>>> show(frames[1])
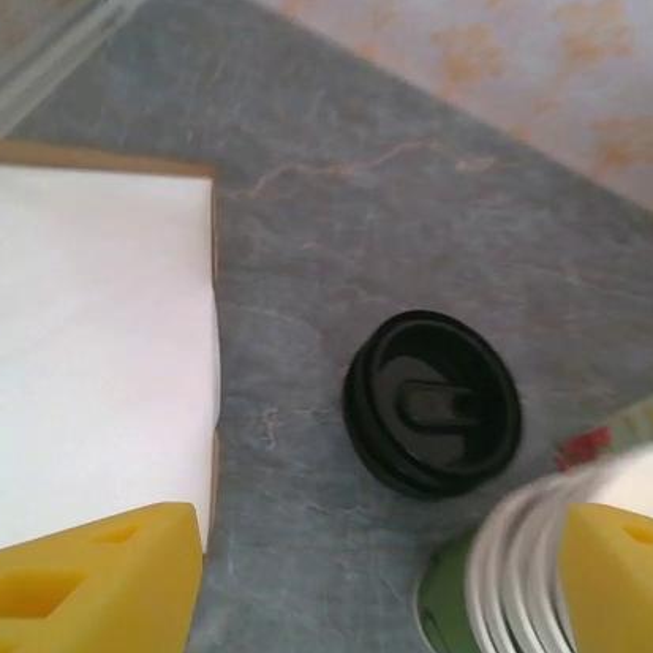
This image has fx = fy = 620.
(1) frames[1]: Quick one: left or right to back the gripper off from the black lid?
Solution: left
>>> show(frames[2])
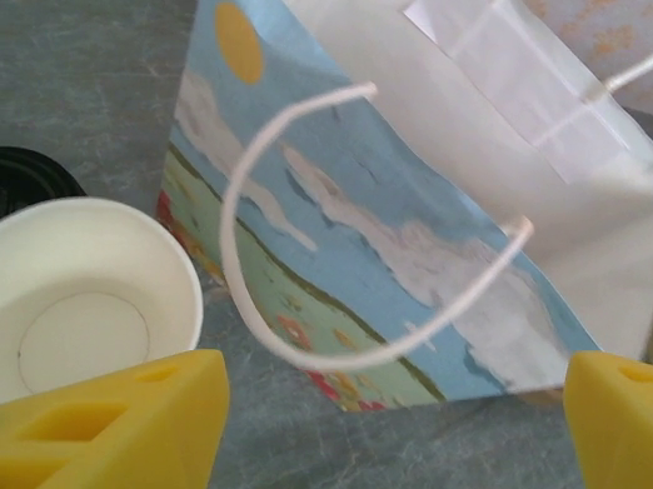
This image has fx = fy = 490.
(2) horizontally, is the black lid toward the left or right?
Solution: left
